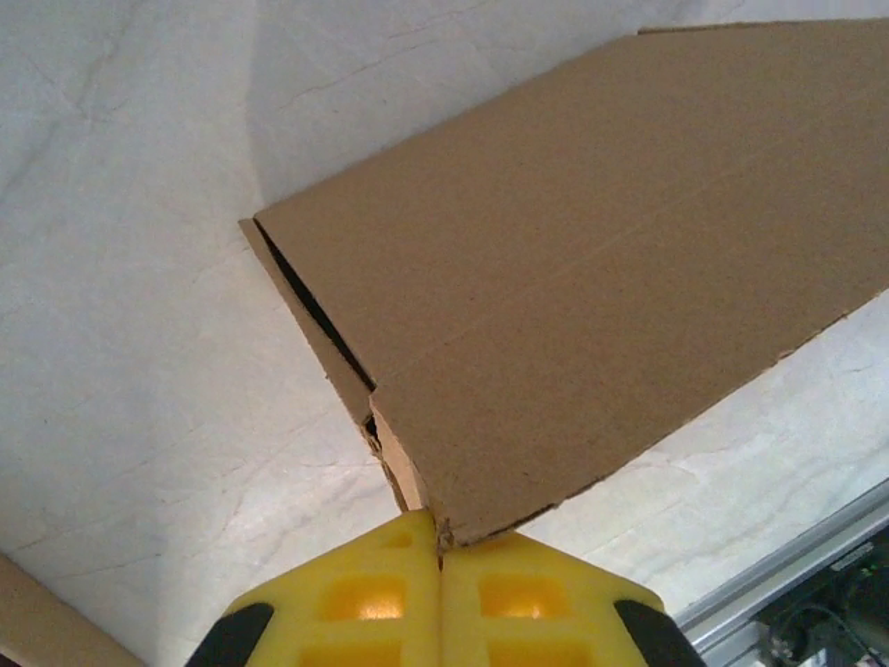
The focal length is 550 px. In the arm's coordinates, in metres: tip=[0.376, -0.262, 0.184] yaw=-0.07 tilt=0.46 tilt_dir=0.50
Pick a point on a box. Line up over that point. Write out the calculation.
Box: pixel (597, 266)
Spot straight below the gripper: (296, 344)
Offset right in the picture ≈ 0.045 m
Offset up in the picture ≈ 0.044 m
Picture right, in the arm's axes = (cos(yaw), sin(yaw)) = (cos(-0.07), sin(-0.07)) = (0.998, -0.070)
Picture up, in the arm's axes = (-sin(yaw), cos(yaw)) = (0.070, 0.998)
Move = offset right × picture right + offset up × picture up = 0.045 × (0.998, -0.070) + 0.044 × (0.070, 0.998) = (0.048, 0.041) m
New position = tip + move = (0.376, -0.262) + (0.048, 0.041) = (0.424, -0.221) m
Length of the move = √(0.048² + 0.041²) = 0.063 m
Lined up to begin with (within 0.02 m)? 0.063 ≥ 0.02, so no
